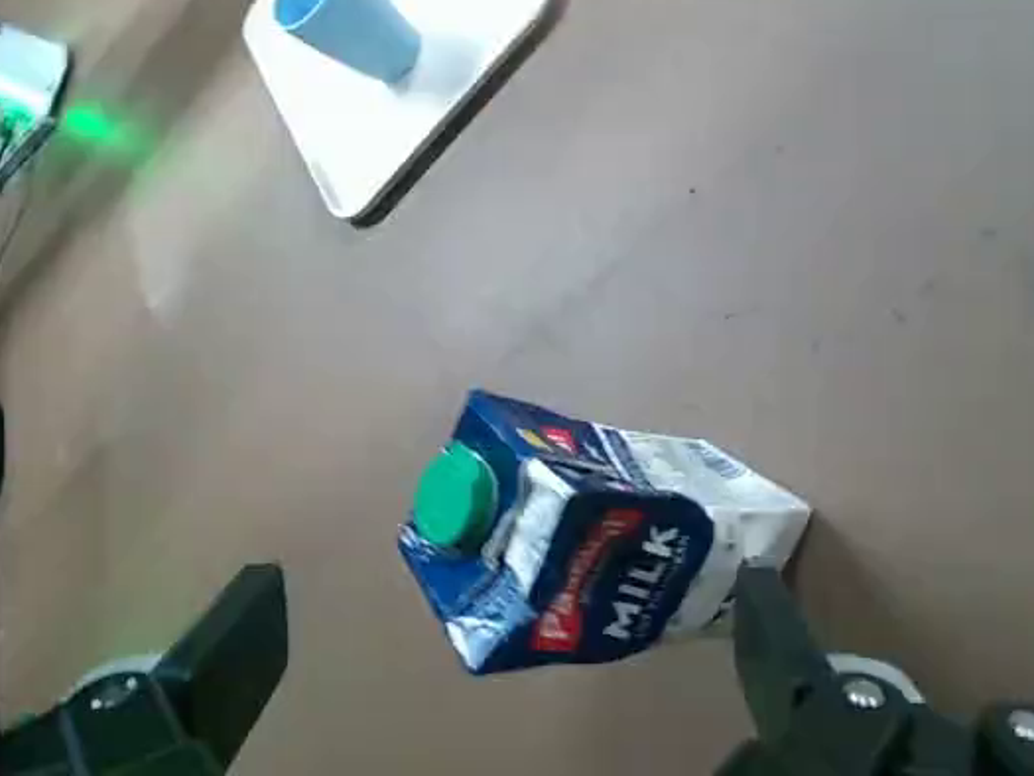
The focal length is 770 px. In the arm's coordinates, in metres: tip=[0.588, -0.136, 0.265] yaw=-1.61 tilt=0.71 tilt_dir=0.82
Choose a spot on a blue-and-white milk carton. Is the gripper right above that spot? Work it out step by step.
Blue-and-white milk carton: pixel (593, 550)
Going straight down, the gripper lands at: (842, 565)
Offset right in the picture ≈ -0.033 m
Offset up in the picture ≈ 0.006 m
Picture right, in the arm's axes = (cos(yaw), sin(yaw)) = (cos(-1.61), sin(-1.61)) = (-0.039, -0.999)
Picture up, in the arm's axes = (-sin(yaw), cos(yaw)) = (0.999, -0.039)
Move = offset right × picture right + offset up × picture up = -0.033 × (-0.039, -0.999) + 0.006 × (0.999, -0.039) = (0.007, 0.033) m
New position = tip + move = (0.588, -0.136) + (0.007, 0.033) = (0.595, -0.103) m
Length of the move = √(0.007² + 0.033²) = 0.034 m
Lined up (within 0.02 m)? 0.034 ≥ 0.02, so no
